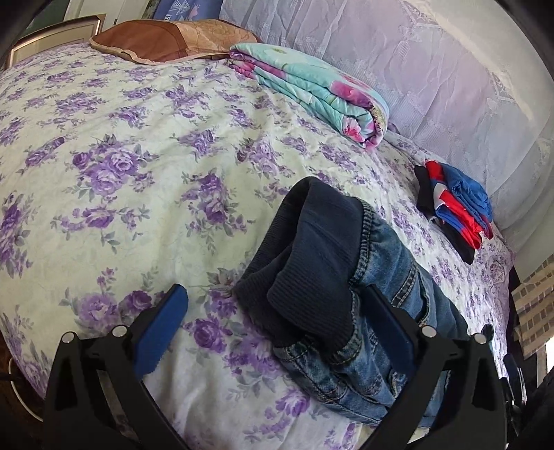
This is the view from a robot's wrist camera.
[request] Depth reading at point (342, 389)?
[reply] 81 mm
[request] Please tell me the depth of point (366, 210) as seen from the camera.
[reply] 128 mm
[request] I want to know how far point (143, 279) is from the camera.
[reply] 91 mm
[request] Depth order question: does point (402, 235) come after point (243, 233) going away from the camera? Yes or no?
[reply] yes
